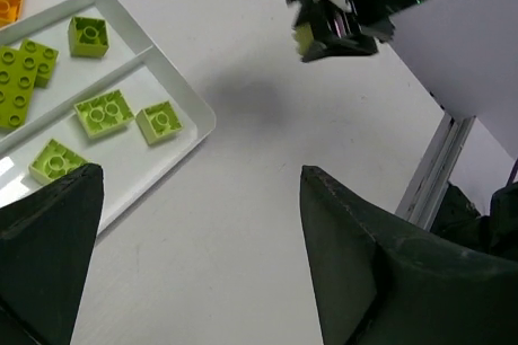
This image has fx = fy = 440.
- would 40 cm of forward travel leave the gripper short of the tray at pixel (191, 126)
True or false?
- false
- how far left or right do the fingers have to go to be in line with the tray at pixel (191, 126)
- left 2.1 cm
